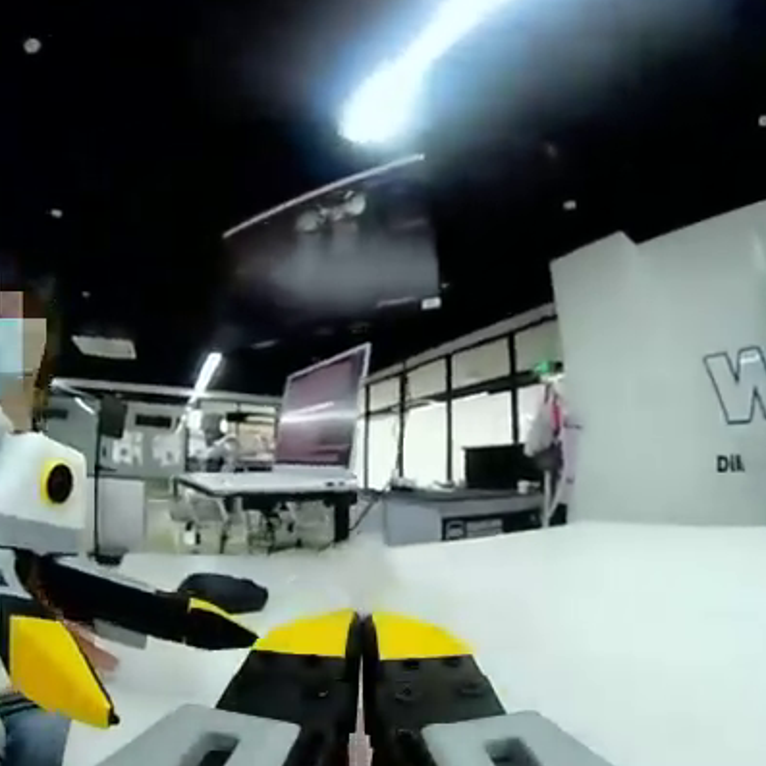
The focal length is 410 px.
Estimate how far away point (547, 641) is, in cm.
28.9
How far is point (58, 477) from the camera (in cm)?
17.8
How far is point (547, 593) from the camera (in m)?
0.428
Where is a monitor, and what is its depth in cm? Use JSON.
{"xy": [323, 408], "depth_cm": 81.9}
